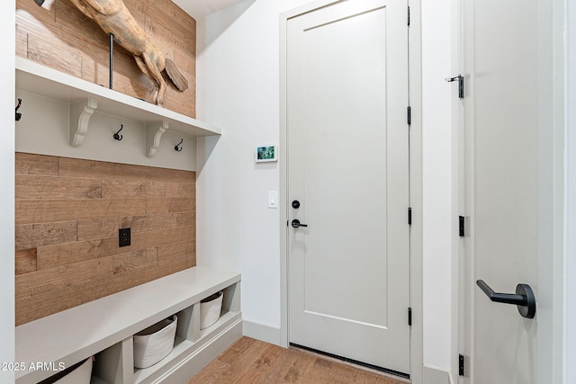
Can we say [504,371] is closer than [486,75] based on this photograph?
Yes

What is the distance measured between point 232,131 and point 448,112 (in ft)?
5.14

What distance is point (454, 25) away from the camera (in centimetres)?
138

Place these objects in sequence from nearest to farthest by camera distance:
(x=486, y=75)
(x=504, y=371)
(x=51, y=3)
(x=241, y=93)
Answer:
(x=504, y=371)
(x=486, y=75)
(x=51, y=3)
(x=241, y=93)

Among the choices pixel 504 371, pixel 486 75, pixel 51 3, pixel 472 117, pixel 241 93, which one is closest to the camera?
pixel 504 371

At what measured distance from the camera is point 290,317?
192 centimetres

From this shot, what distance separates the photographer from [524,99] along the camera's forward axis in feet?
1.97

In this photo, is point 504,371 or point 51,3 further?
point 51,3

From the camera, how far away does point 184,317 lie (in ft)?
5.54

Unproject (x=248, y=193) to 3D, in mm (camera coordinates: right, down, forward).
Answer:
(-324, 15, 2084)

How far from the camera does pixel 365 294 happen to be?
169 centimetres

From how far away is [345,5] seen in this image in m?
1.74

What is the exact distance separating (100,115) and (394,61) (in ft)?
6.24

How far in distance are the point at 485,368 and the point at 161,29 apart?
9.34 feet

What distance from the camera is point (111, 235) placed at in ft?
5.50

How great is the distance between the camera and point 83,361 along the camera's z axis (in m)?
1.20

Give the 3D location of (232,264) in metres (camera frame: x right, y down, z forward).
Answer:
(-0.47, 0.62, 2.14)

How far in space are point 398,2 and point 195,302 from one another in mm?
2342

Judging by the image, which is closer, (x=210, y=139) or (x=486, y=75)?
(x=486, y=75)

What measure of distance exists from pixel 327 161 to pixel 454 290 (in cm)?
108

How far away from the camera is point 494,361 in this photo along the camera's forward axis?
0.80 m

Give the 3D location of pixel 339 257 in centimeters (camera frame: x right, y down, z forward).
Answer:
(36, 46, 176)

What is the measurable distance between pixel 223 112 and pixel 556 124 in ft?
7.00
